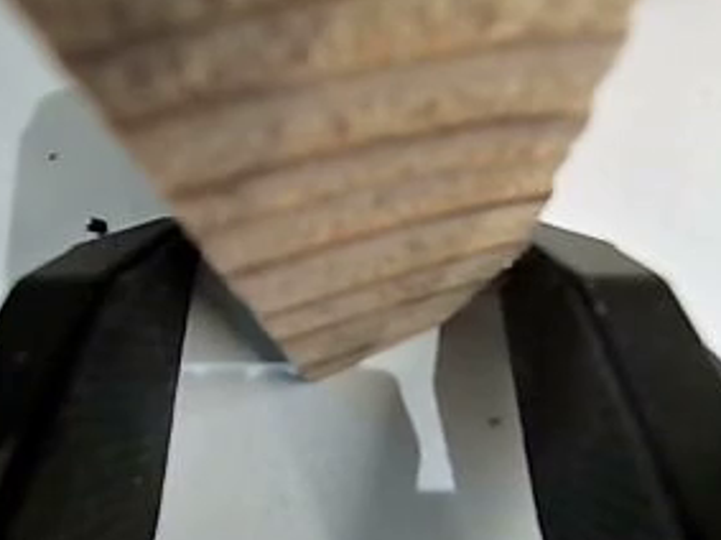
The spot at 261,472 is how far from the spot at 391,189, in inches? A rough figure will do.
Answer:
About 2 in.
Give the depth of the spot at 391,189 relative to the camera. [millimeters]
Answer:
About 64 mm.
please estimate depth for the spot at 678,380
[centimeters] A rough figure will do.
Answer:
About 6 cm.
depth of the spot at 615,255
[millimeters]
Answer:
About 78 mm.
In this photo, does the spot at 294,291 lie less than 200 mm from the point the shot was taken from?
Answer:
Yes.
